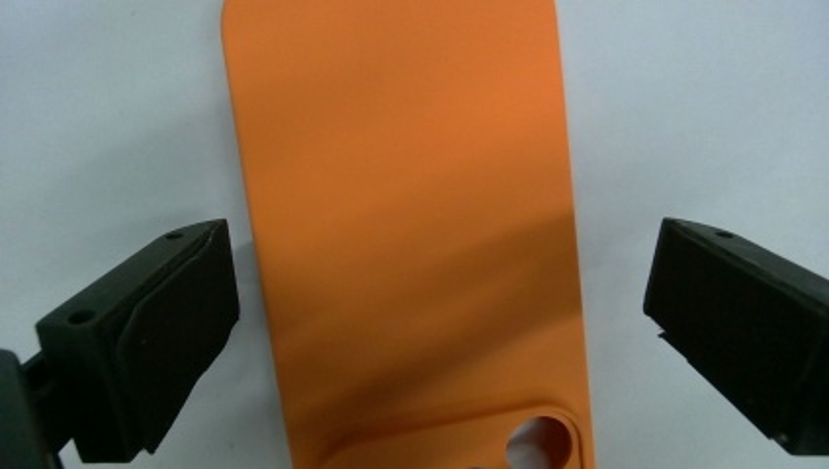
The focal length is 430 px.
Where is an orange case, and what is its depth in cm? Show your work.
Pixel: (397, 94)
Endpoints: (257, 247), (572, 220)
Size in pixels = √((572 - 257)² + (247 - 220)²) = 316 px
Real size ≈ 7.5 cm
Depth = focal length · real size / size in pixels = 430 · 7.5 / 316 = 10.2 cm
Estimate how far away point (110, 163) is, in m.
0.099
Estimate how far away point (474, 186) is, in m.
0.099
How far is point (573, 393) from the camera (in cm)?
10.9
